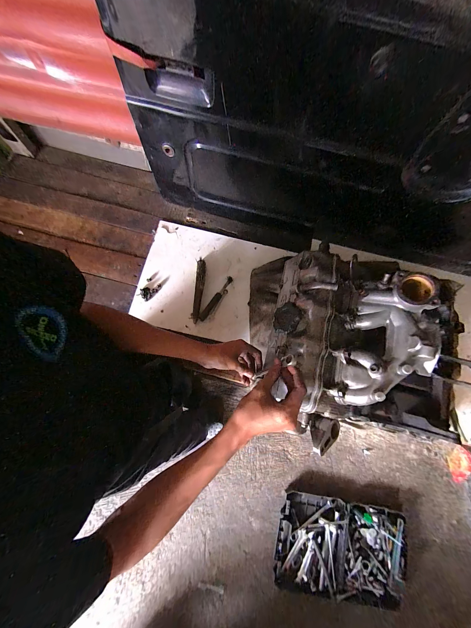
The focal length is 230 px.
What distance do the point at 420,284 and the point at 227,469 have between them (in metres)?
1.194

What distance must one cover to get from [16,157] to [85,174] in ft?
0.785

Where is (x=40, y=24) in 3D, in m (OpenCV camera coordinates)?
(-0.386, -0.573, 0.463)

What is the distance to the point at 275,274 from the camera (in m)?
0.699

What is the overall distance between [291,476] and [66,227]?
1472 millimetres

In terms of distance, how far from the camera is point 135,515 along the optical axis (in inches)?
12.54

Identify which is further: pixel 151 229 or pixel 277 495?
pixel 277 495

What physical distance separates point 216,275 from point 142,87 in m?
0.447

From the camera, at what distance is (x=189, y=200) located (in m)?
0.767

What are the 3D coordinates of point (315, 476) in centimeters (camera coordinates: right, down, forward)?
(42.2, 85.6, 120.9)

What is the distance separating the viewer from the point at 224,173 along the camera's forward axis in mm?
641

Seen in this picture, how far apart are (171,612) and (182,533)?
1.001ft

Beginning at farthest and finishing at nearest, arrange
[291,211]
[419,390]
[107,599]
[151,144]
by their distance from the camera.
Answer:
[107,599] → [291,211] → [151,144] → [419,390]

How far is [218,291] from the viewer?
0.736m

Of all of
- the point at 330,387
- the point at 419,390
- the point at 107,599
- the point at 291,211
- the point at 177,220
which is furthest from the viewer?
the point at 107,599

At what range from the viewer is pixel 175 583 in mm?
1052

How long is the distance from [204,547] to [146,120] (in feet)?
5.486

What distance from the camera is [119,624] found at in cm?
98.7

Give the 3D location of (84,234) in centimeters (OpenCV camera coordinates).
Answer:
(-49.1, -25.6, 74.9)

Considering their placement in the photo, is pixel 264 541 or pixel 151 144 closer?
pixel 151 144

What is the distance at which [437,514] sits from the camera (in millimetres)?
1217

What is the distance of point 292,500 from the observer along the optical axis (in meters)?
1.157
